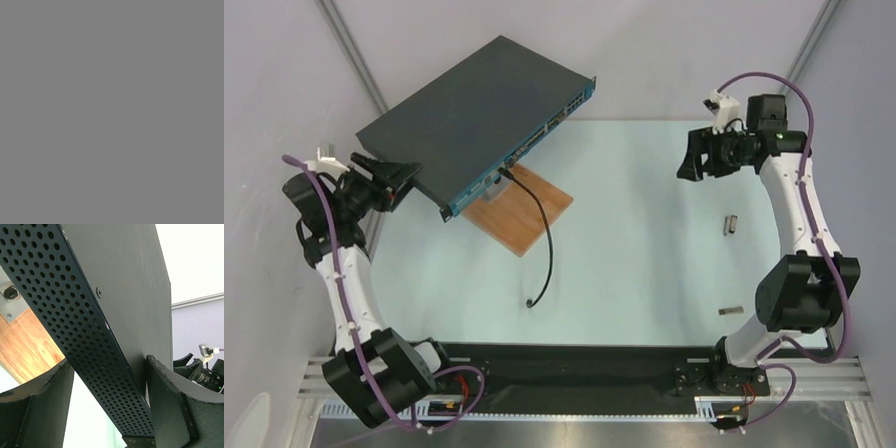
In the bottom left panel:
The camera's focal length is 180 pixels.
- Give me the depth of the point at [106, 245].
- Roughly 123 millimeters.
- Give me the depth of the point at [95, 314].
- Roughly 101 millimeters.
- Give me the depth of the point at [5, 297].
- Roughly 341 millimeters.
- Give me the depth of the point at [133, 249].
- Roughly 192 millimeters.
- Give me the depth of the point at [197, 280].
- Roughly 946 millimeters.
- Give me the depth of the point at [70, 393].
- Roughly 137 millimeters.
